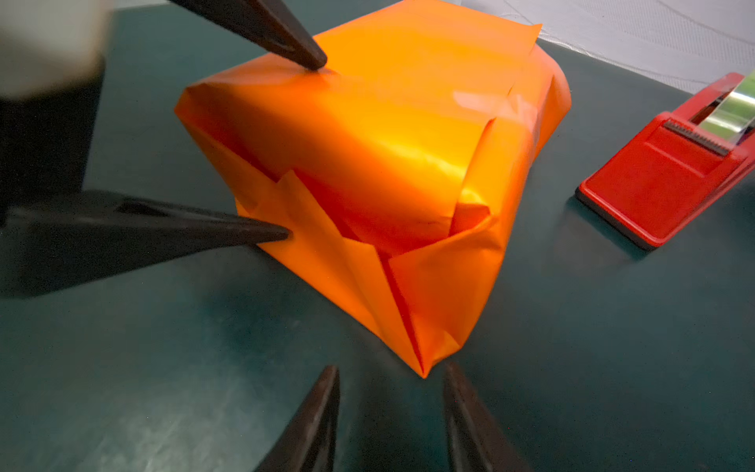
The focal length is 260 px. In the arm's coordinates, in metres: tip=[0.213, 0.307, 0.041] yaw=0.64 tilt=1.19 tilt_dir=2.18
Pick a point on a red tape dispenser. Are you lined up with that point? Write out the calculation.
Red tape dispenser: at (662, 184)
Going straight down, the gripper lands at: (379, 396)
Error right in the picture ≈ 0.171 m
Error up in the picture ≈ 0.099 m
Picture right, in the arm's axes = (cos(yaw), sin(yaw)) = (cos(0.64), sin(0.64)) = (0.802, 0.597)
Picture up, in the arm's axes = (-sin(yaw), cos(yaw)) = (-0.597, 0.802)
Move = error right * picture right + error up * picture up = 0.171 * (0.802, 0.597) + 0.099 * (-0.597, 0.802) = (0.078, 0.181) m
Target = tip + move = (0.213, 0.307) + (0.078, 0.181) = (0.291, 0.488) m
Distance to move = sqrt(0.078^2 + 0.181^2) = 0.197 m
Lined up (within 0.02 m)? 0.197 >= 0.02, so no
